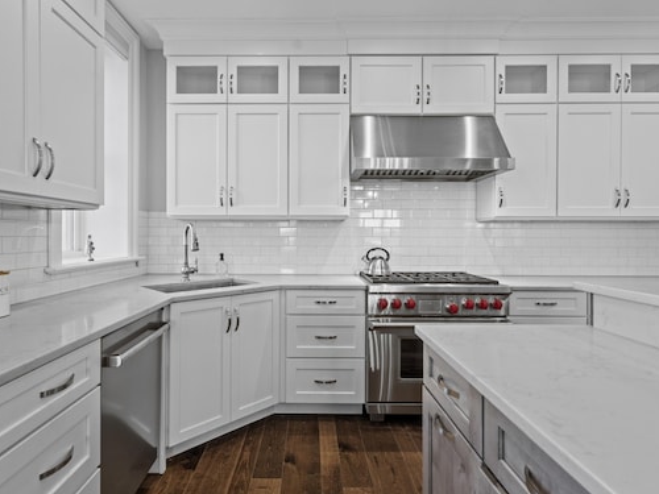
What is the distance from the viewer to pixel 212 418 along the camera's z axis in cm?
250

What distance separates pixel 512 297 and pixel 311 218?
5.06ft

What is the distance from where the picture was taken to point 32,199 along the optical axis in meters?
1.58

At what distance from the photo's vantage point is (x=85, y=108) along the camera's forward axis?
73.9 inches

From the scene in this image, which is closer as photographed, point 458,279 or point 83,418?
point 83,418

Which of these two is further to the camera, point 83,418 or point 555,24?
point 555,24

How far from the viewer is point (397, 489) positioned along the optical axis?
86.0 inches

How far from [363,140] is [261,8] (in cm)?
116

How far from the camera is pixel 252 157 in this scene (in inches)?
124

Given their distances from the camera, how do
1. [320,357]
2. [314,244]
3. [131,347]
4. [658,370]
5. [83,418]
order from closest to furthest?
[658,370] → [83,418] → [131,347] → [320,357] → [314,244]

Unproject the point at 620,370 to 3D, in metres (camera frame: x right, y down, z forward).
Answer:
(0.70, 0.30, 1.07)

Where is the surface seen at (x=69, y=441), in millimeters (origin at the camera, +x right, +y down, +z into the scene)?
(-815, 609, 1281)

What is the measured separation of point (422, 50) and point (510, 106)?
0.80m

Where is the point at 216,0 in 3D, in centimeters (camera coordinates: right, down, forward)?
(-76, -167, 275)

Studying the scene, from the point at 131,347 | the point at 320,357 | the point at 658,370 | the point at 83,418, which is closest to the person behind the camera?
the point at 658,370

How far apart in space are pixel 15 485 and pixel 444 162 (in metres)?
2.83

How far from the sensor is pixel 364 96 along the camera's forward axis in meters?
3.19

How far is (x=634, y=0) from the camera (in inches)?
116

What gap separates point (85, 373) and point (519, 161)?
3172 millimetres

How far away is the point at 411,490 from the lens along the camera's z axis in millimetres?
2172

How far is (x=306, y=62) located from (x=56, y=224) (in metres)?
2.08

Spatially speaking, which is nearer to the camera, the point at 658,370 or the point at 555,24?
the point at 658,370

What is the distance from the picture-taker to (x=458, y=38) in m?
3.19
